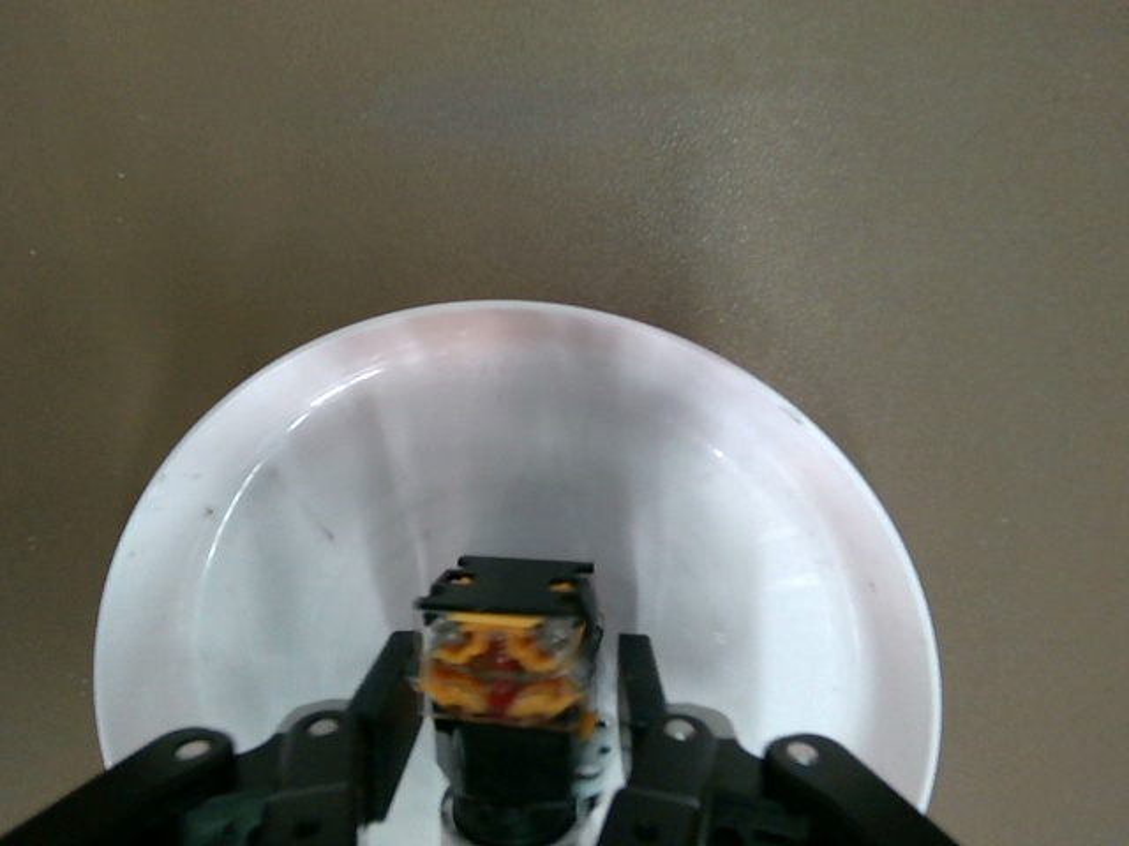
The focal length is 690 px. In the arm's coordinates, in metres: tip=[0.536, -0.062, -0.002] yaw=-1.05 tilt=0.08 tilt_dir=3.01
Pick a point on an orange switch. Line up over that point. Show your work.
Orange switch: pixel (508, 663)
Going straight down, the gripper lands at: (524, 674)
Offset right in the image ≈ 0.000 m
Offset up in the image ≈ 0.018 m
Image right, in the arm's axes = (cos(yaw), sin(yaw)) = (cos(-1.05), sin(-1.05)) = (0.498, -0.867)
Image up, in the arm's axes = (-sin(yaw), cos(yaw)) = (0.867, 0.498)
Move = offset right · image right + offset up · image up = 0.000 · (0.498, -0.867) + 0.018 · (0.867, 0.498) = (0.016, 0.009) m
Target = tip + move = (0.536, -0.062) + (0.016, 0.009) = (0.552, -0.053) m
Distance to move = √(0.016² + 0.009²) = 0.018 m
Lined up before the move (within 0.02 m)? 0.018 < 0.02, so yes
